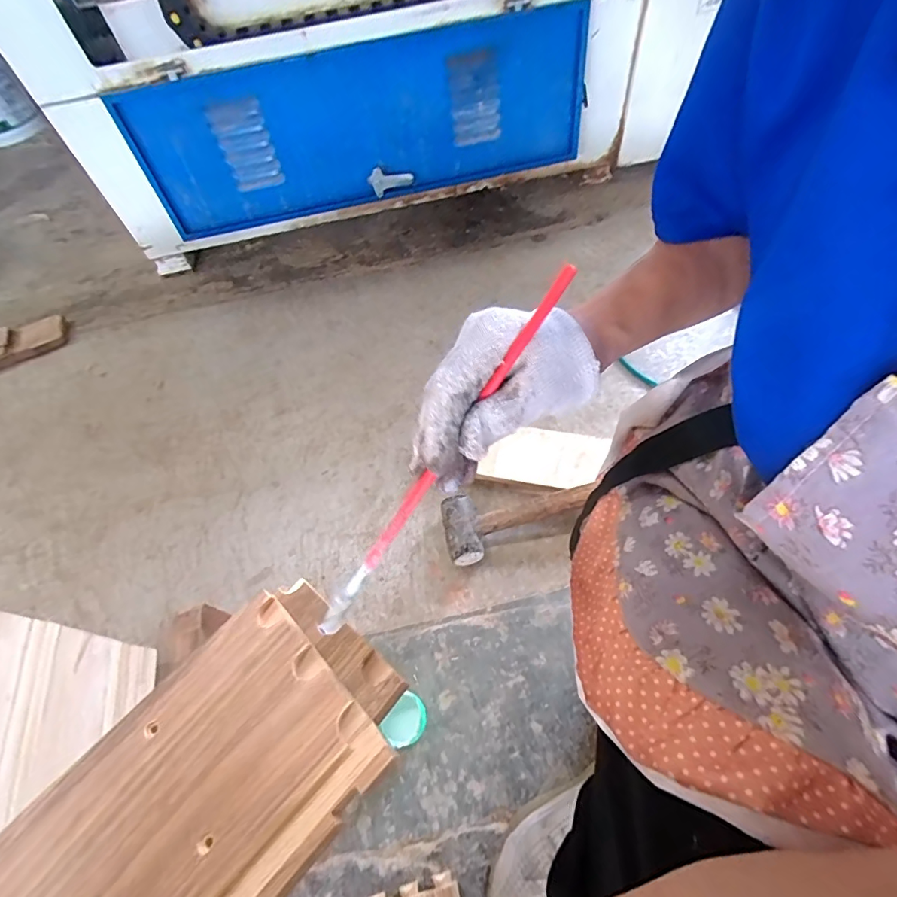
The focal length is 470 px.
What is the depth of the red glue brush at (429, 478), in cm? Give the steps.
Edge pixels: (571, 264), (323, 634)
Real size across the view ≈ 24.9 cm
Apparent size = √((571 - 323)² + (634 - 264)²) = 445 px
Depth = focal length · real size / apparent size = 470 · 24.9 / 445 = 26.3 cm
